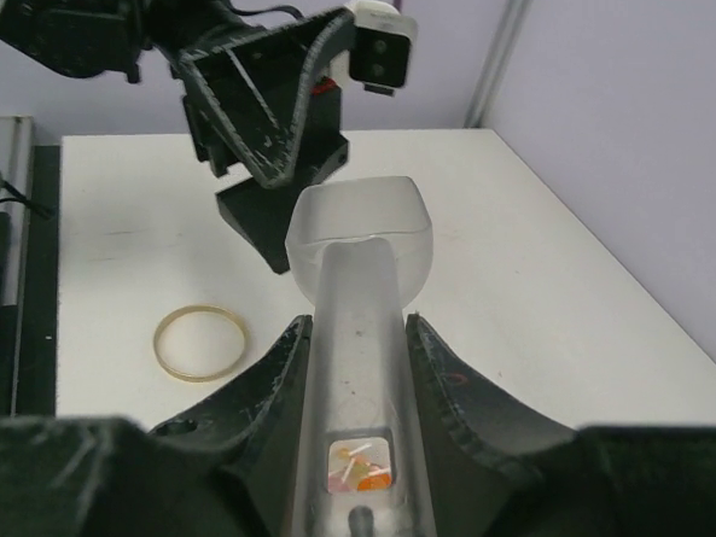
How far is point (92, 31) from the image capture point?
1.069 feet

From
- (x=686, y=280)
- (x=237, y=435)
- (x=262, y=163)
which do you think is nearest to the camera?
(x=237, y=435)

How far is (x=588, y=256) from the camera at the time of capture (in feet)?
2.42

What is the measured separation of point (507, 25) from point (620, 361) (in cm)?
57.1

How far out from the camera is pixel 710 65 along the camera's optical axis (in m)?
0.56

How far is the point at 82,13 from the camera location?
31.8 cm

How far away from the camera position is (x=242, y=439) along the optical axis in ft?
0.22

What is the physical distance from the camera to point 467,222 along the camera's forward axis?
0.74 m

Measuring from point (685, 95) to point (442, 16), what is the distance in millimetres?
386

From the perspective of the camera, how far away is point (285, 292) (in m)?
0.58

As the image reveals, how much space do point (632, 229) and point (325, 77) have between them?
53.8 cm

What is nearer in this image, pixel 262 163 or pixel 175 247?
pixel 262 163

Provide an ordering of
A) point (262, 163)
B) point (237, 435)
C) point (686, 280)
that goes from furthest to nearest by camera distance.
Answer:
point (686, 280)
point (262, 163)
point (237, 435)

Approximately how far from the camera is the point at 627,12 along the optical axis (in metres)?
0.65

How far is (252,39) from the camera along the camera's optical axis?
0.894 ft

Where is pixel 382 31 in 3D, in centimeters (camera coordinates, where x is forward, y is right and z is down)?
(33.5, 1.6, -15.3)

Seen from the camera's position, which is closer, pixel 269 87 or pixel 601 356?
pixel 269 87

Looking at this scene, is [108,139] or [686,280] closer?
[686,280]

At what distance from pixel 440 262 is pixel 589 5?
1.369 feet

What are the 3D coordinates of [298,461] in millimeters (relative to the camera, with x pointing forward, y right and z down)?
(97, -11, 36)

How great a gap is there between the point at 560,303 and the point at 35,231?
24.51 inches

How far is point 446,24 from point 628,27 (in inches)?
11.03

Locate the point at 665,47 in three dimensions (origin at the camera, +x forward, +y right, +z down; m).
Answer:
(0.612, 0.370, -0.265)
